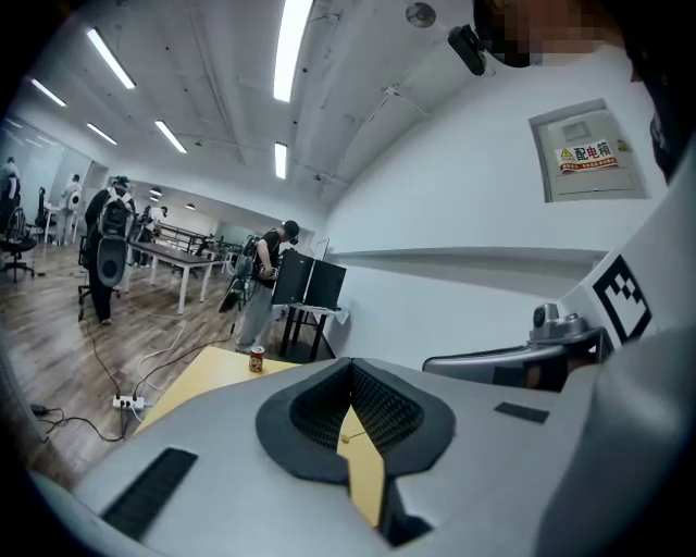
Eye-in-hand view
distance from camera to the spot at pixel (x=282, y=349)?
Approximately 71.4 in
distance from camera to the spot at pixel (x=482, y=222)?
Approximately 26.3 in
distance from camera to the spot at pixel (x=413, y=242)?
Approximately 43.9 in
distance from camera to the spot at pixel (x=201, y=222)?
Approximately 154.5 in
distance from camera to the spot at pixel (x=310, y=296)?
Approximately 65.2 in
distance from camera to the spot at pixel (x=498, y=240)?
Approximately 22.7 in
